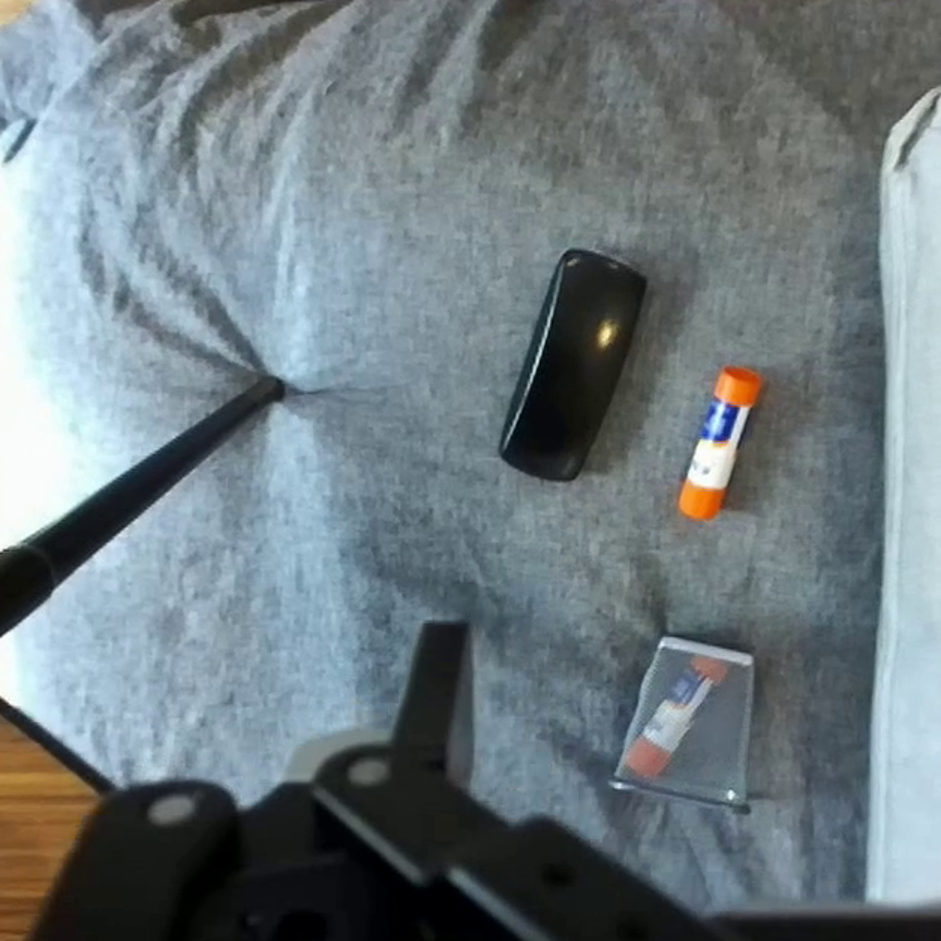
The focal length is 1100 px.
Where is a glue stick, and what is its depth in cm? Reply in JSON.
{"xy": [737, 387], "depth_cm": 71.7}
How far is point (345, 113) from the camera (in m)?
0.771
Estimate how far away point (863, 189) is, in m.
0.722
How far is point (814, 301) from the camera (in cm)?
72.9
